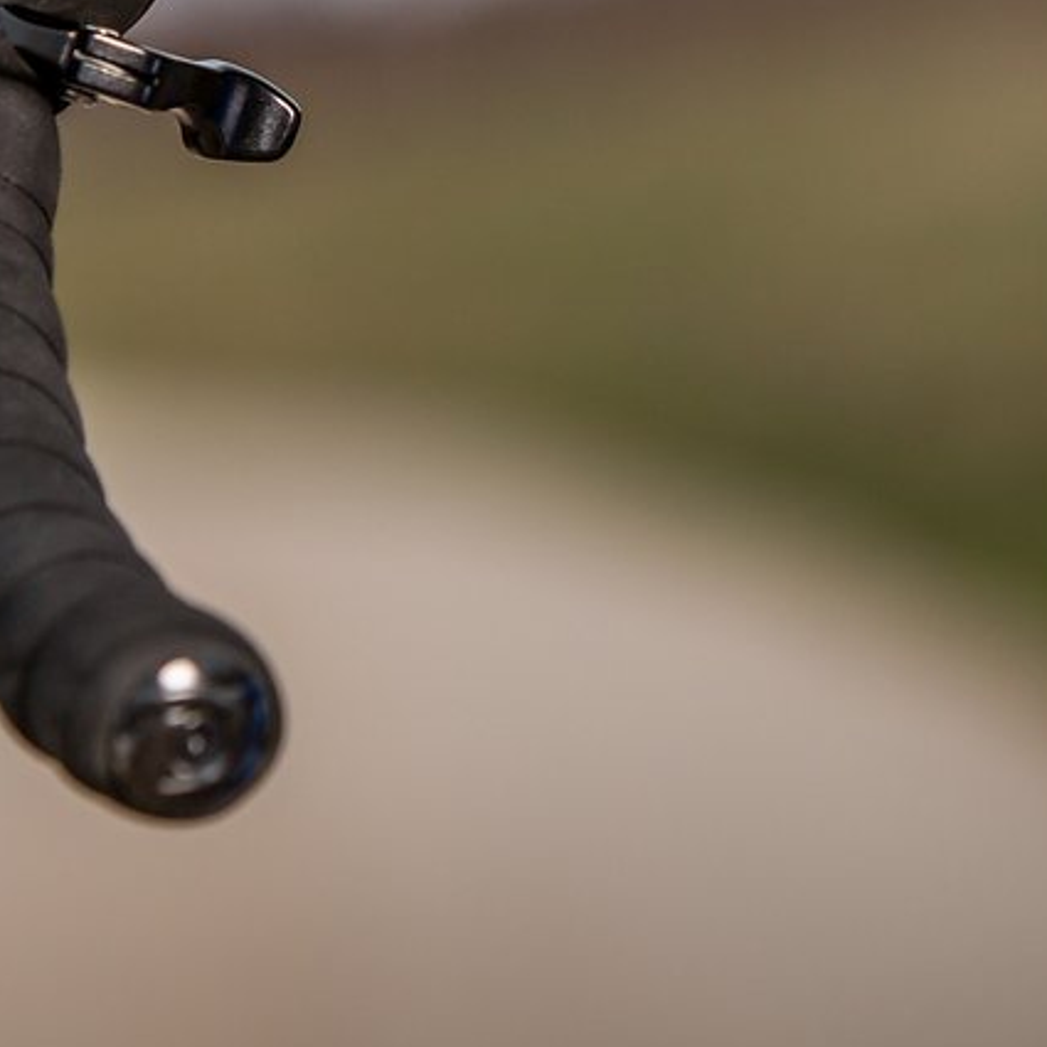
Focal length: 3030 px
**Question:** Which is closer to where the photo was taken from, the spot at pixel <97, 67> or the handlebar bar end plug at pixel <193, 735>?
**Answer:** The handlebar bar end plug at pixel <193, 735>

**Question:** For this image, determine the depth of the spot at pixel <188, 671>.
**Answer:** 39.0 centimeters

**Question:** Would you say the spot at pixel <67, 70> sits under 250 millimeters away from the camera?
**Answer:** No

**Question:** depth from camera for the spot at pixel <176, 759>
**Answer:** 39.1 centimeters

